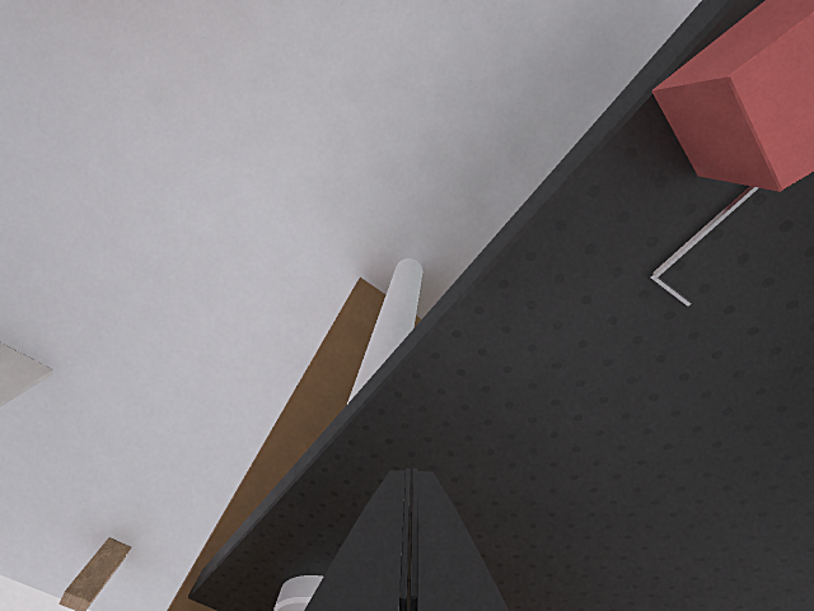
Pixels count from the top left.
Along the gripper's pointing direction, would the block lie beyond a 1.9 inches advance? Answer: No
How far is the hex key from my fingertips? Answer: 6.4 inches in a straight line.
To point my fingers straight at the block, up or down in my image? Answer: Head up to aim at the block.
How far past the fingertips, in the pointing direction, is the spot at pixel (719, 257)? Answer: I'd say 3.1 inches.
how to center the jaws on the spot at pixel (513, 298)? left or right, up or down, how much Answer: Go 2.0 inches right and 1.5 inches up.
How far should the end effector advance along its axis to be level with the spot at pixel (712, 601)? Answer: About 5.4 inches.
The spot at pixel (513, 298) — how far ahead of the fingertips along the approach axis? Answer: 3.6 inches forward.
